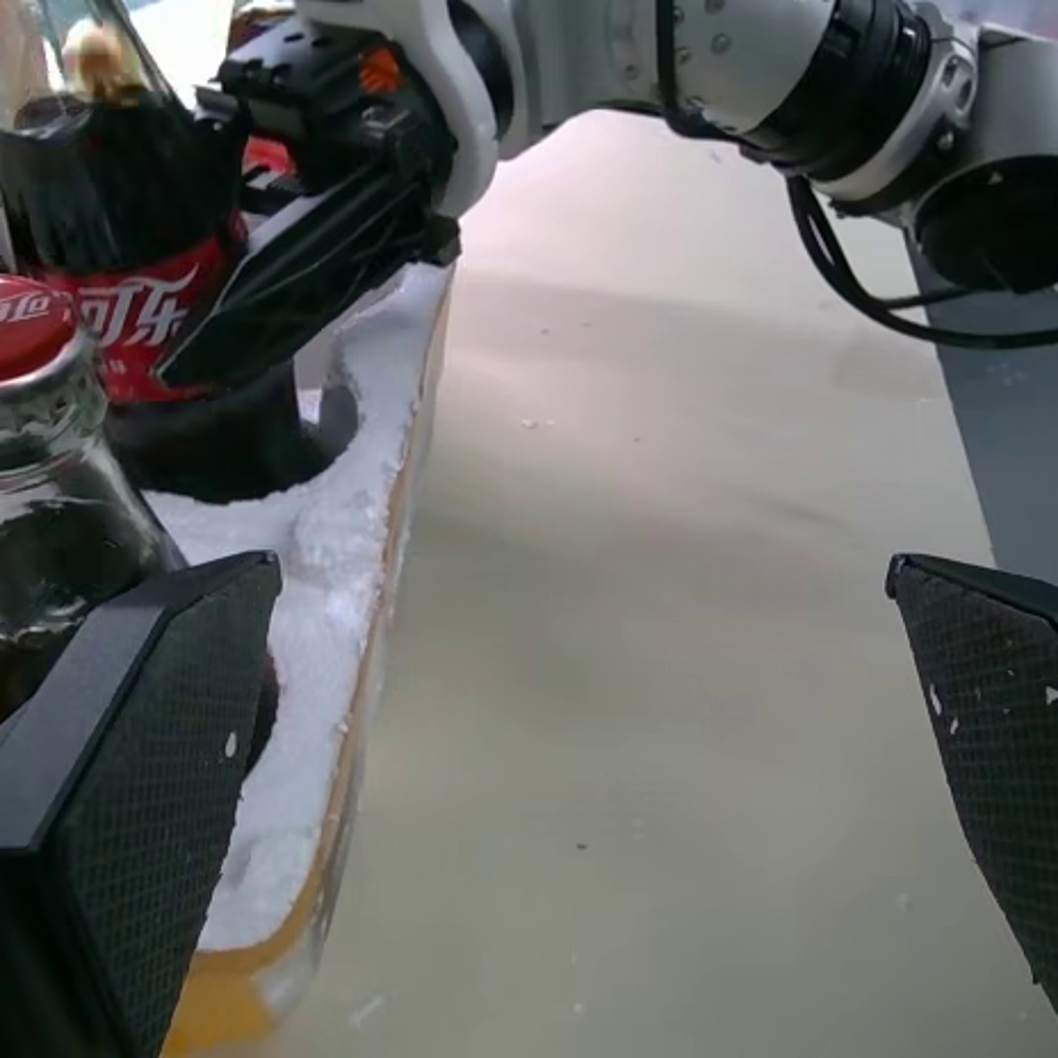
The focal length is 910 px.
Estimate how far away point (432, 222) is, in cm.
23.4
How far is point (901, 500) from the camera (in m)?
0.377
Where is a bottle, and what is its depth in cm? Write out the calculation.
Position in the image: (117, 190)
Opposite edges: (14, 254), (238, 193)
Size in the image = √((238 - 14)² + (254 - 193)²) = 232 px
Actual size ≈ 5.0 cm
Depth = focal length × actual size / size in the image = 910 × 5.0 / 232 = 19.6 cm
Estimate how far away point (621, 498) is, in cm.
35.4
